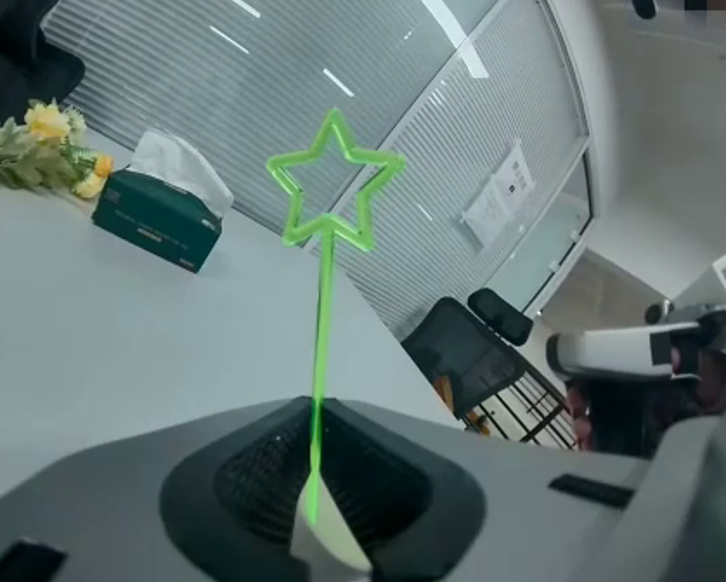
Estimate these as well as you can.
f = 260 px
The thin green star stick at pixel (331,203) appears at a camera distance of 84.2 cm.
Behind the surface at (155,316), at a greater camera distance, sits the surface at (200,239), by 7.9 cm.
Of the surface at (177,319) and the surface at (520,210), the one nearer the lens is the surface at (177,319).
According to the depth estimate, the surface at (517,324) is 122.9 cm from the camera.
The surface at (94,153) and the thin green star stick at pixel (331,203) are 68.8 cm apart.
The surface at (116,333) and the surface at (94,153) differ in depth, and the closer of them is the surface at (116,333).
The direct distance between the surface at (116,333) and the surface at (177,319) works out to 7.1 cm.
